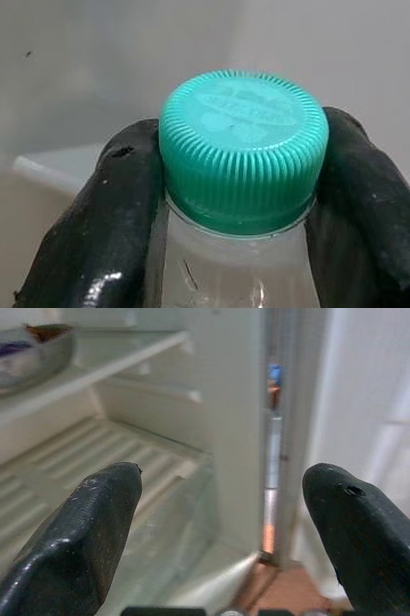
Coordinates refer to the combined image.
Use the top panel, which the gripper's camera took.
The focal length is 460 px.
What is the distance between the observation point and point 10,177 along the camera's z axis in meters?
0.183

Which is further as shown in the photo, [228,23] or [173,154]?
[228,23]

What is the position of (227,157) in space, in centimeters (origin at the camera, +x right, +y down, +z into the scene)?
(0.4, 0.0, 7.4)

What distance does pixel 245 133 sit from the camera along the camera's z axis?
0.078 metres

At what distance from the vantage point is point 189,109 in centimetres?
8.4

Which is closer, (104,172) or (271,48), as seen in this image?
(104,172)

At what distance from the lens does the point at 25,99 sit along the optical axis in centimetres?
19.2

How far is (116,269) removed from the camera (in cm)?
6.0

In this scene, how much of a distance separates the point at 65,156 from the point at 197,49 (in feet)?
0.228

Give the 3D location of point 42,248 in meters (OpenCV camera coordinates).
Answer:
(-0.023, 0.013, 0.066)

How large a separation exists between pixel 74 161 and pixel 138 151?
0.363ft

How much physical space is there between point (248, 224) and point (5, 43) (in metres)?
0.143

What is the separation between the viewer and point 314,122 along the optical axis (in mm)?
81

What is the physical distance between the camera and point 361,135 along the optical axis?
0.271ft

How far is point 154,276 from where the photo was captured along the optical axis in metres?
0.068

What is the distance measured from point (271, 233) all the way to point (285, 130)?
0.018m
